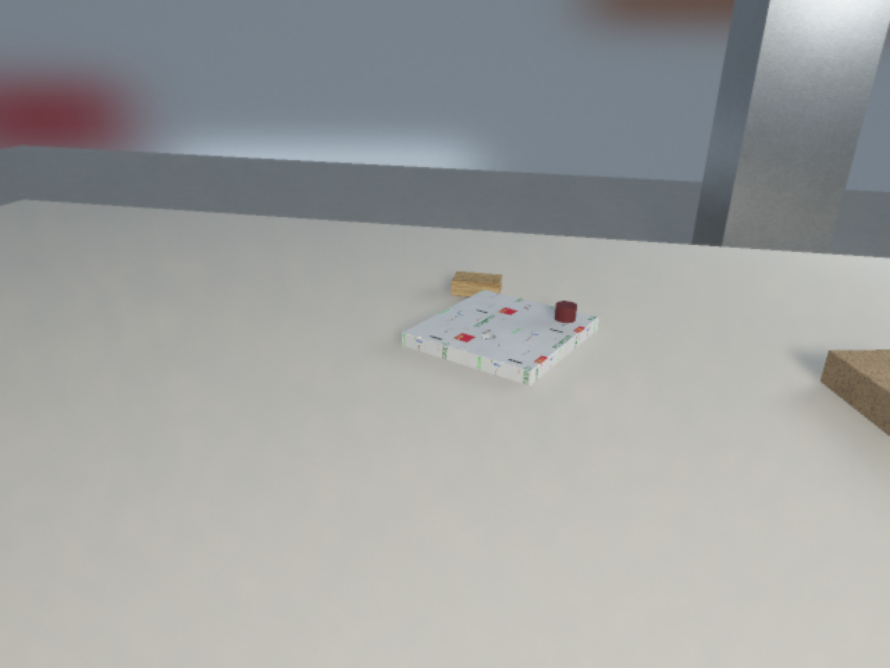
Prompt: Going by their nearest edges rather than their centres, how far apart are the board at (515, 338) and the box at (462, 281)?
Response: roughly 8 mm

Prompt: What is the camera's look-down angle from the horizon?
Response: roughly 24°

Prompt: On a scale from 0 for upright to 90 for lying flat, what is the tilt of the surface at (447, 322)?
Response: roughly 90°

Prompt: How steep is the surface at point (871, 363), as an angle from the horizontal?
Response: roughly 0°

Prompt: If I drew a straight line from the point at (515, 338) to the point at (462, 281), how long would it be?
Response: roughly 150 mm

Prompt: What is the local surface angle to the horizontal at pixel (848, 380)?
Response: roughly 90°

